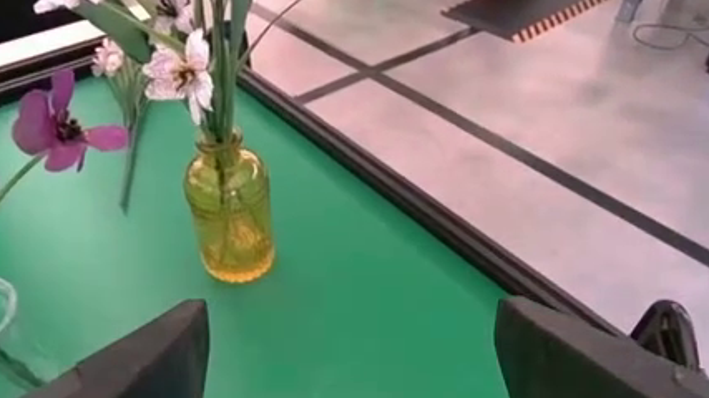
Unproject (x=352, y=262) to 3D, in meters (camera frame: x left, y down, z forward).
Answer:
(0.003, 0.056, 0.467)

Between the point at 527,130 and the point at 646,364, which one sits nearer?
the point at 646,364

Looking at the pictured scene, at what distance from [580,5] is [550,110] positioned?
4.119ft

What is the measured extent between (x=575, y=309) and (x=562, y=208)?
1.607m

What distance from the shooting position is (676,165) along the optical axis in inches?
84.53

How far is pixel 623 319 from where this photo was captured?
5.125 feet

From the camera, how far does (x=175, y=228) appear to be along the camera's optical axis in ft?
1.610

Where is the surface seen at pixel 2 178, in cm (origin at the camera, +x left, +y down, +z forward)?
(37.6, -2.3, 53.7)

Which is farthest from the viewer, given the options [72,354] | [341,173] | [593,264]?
[593,264]

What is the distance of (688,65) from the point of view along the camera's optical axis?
2.769m

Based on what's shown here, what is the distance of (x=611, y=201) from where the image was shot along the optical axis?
77.85 inches

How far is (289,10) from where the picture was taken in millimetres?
3309

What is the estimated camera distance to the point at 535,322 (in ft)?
0.308

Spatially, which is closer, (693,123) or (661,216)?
(661,216)

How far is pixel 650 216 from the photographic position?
1.916m

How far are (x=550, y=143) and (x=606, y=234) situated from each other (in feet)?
1.754

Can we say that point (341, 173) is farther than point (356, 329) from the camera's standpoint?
Yes

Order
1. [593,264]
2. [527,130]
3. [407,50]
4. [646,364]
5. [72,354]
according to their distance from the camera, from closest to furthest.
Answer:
1. [646,364]
2. [72,354]
3. [593,264]
4. [527,130]
5. [407,50]

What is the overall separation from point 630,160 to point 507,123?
0.479 m

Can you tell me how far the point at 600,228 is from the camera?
6.107ft

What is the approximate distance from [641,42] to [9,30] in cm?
301.9

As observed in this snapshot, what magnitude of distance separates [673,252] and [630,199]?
0.264m

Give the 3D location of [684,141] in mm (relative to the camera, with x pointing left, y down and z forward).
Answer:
(-1284, -218, 2266)
